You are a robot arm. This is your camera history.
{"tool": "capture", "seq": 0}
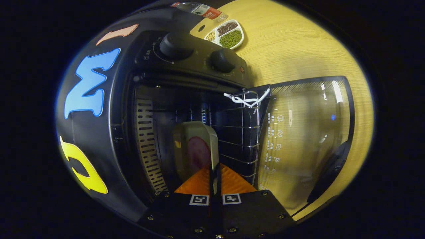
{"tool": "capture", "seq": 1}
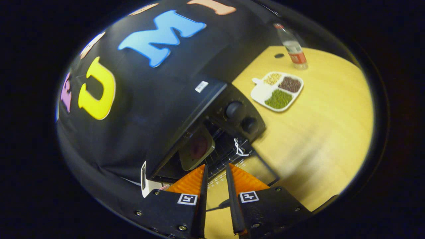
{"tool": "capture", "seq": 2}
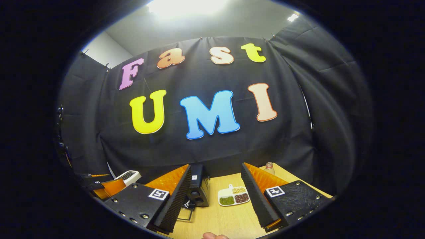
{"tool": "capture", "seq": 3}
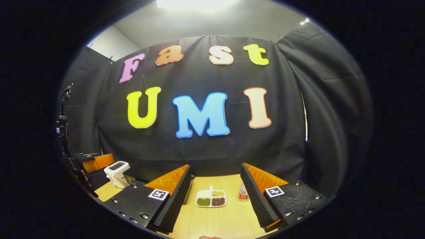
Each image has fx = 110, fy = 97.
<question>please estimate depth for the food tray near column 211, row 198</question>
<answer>42.9 cm</answer>
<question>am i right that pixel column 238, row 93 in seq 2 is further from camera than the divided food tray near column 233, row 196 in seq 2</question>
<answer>Yes</answer>
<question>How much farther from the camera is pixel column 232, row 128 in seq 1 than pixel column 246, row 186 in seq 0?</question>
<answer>11.6 cm</answer>
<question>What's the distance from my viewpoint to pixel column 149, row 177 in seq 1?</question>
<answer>20.0 cm</answer>
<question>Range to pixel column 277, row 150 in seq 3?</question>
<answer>71.8 cm</answer>
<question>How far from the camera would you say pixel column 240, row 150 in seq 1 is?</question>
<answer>22.8 cm</answer>
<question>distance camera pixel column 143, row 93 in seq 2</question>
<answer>73.5 cm</answer>
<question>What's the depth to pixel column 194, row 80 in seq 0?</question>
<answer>10.0 cm</answer>
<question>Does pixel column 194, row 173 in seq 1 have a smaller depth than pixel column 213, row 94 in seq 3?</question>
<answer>Yes</answer>
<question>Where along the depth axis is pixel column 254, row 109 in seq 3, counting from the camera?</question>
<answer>72.7 cm</answer>
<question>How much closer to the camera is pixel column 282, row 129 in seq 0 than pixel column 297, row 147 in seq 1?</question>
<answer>4.0 cm</answer>
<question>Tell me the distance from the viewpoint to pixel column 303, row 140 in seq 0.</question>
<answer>11.4 cm</answer>
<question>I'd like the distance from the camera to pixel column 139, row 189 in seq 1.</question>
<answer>46.1 cm</answer>
